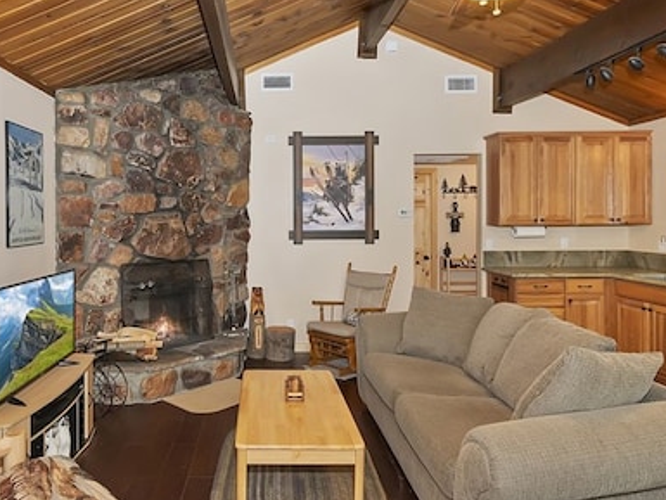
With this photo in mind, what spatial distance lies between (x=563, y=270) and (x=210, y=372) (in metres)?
3.55

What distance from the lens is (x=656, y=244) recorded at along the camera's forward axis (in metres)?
5.94

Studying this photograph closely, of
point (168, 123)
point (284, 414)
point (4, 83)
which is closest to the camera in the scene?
point (284, 414)

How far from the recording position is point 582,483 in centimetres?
202

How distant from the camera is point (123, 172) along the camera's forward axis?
15.1 ft

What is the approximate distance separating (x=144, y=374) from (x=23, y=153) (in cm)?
182

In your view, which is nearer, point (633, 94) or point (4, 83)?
point (4, 83)

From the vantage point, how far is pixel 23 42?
3126 mm

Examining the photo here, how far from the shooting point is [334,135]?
19.4 feet

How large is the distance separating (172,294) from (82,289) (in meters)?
0.80

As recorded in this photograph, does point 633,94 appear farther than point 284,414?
Yes

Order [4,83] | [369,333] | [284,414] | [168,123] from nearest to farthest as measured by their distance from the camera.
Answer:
1. [284,414]
2. [4,83]
3. [369,333]
4. [168,123]

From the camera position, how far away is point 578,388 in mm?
2275

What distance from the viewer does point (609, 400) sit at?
2.33m

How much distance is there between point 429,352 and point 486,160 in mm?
2963

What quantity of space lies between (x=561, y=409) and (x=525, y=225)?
12.8 ft

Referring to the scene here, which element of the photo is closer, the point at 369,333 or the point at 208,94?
the point at 369,333

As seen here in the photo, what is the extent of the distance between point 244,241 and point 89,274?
164 centimetres

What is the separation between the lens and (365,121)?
235 inches

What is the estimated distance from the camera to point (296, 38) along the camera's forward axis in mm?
5439

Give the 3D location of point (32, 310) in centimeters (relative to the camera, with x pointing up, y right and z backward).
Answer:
(-33, -163, -294)

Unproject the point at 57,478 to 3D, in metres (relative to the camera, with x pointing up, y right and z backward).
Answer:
(-0.77, -0.94, -1.89)

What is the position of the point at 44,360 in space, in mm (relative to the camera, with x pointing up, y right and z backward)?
(-628, -1639, -3098)
